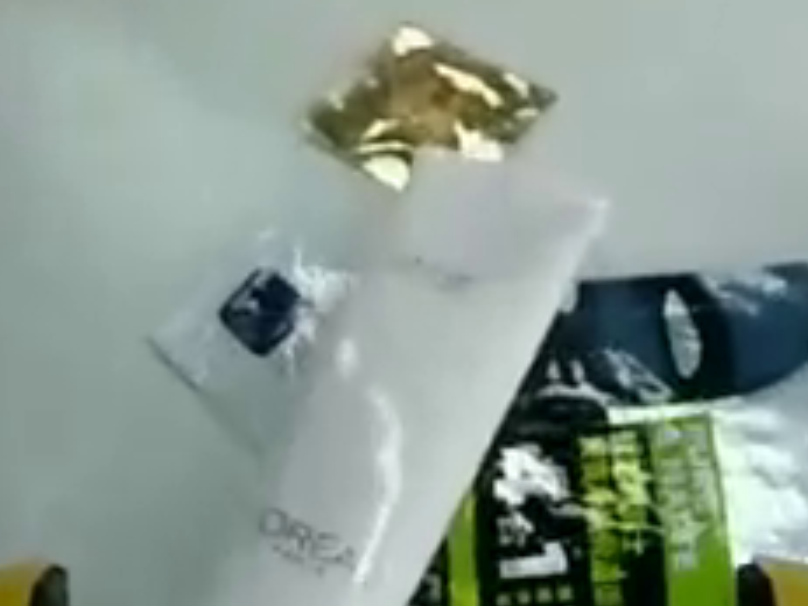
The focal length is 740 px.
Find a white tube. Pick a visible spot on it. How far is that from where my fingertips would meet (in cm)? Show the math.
Where the fingertips would meet: pixel (461, 549), depth ≈ 12.8 cm
White tube: pixel (424, 355), depth ≈ 18.0 cm
Ahead = object depth − fingertip depth = 18.0 − 12.8 = 5.2 cm
Right of the fingertips ≈ -0.5 cm
Down from the fingertips ≈ -2.9 cm
Straight-line distance = √(ahead² + right² + down²) = √(5.2² + (-0.5)² + (-2.9)²) = 6.0 cm
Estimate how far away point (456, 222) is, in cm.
21.1
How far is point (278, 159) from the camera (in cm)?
24.2
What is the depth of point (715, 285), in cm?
20.3
